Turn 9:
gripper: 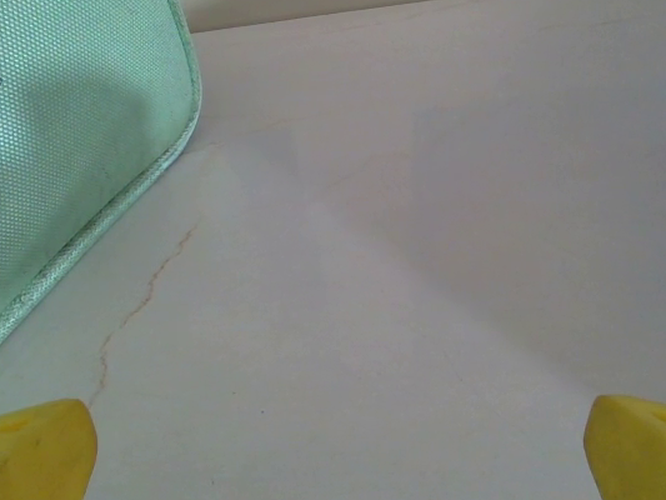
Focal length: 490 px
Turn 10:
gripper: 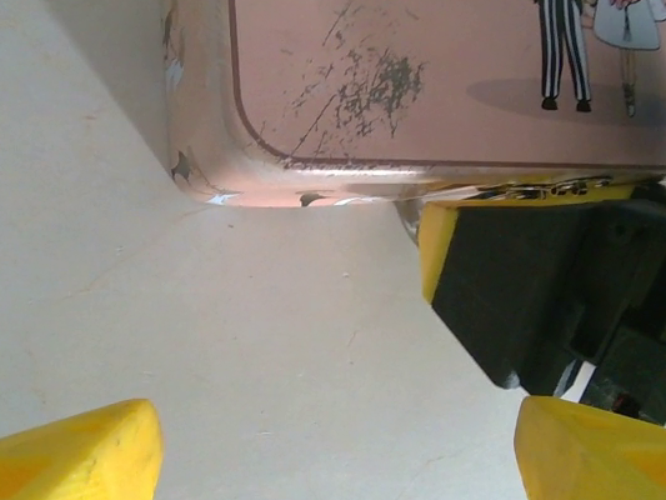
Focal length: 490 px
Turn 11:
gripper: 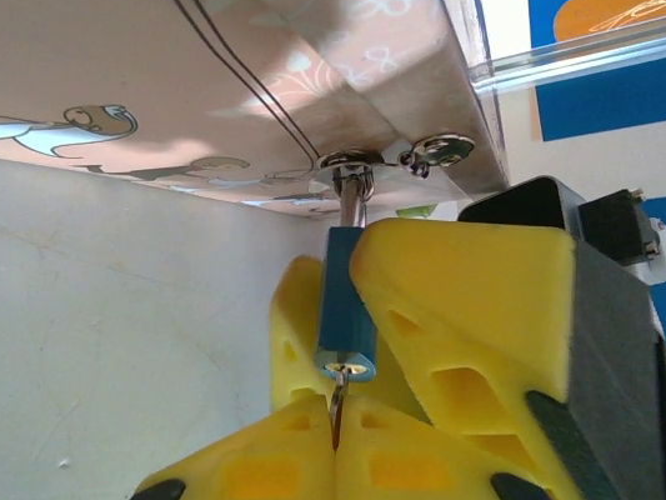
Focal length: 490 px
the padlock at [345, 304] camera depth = 9 cm
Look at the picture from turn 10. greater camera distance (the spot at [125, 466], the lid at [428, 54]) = The lid at [428, 54]
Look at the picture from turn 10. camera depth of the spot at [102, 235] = 16 cm
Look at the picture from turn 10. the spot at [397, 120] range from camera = 12 cm
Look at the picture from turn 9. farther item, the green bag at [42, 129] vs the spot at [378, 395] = The green bag at [42, 129]
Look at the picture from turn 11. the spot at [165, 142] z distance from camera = 9 cm
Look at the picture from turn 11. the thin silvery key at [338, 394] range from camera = 9 cm
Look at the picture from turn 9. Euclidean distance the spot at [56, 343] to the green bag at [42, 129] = 9 cm
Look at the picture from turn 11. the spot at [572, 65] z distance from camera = 72 cm
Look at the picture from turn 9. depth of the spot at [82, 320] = 21 cm
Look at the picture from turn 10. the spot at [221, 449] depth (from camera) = 18 cm
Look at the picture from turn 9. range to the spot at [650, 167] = 23 cm
